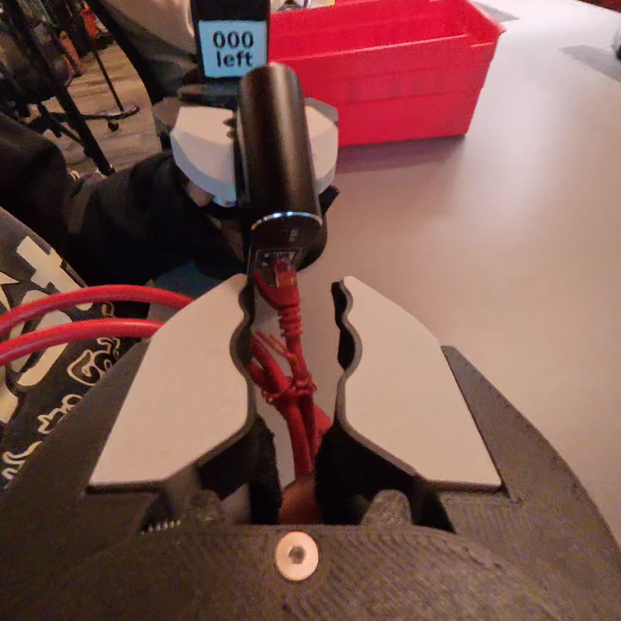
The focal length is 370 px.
What distance separates the spot at pixel column 503, row 491 from the camera?
Answer: around 2.5 inches
Tell me: the spot at pixel column 438, row 295 or the spot at pixel column 519, row 187, which is nearer the camera?
Answer: the spot at pixel column 438, row 295
How far back from the lens is the spot at pixel column 202, row 321?
Answer: around 4.0 inches
State how much farther from the camera the spot at pixel column 38, row 99 is than the spot at pixel column 223, row 365.
Answer: around 72.8 inches
How far is the spot at pixel column 38, row 99 from the spot at pixel column 438, row 295?
Answer: around 101.4 inches
